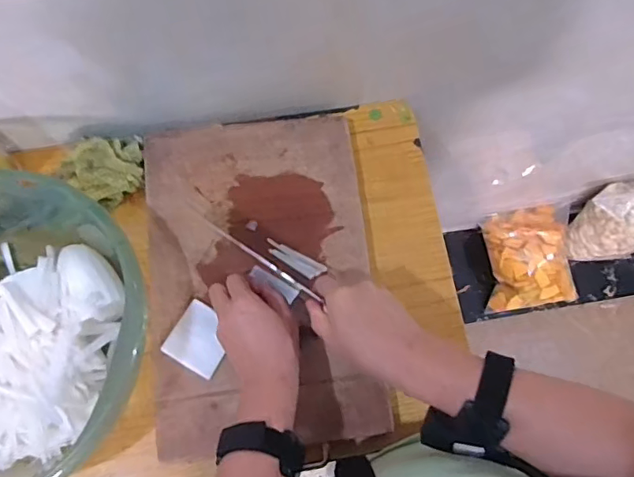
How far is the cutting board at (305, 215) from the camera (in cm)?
58.2
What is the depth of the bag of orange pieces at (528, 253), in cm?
130.7
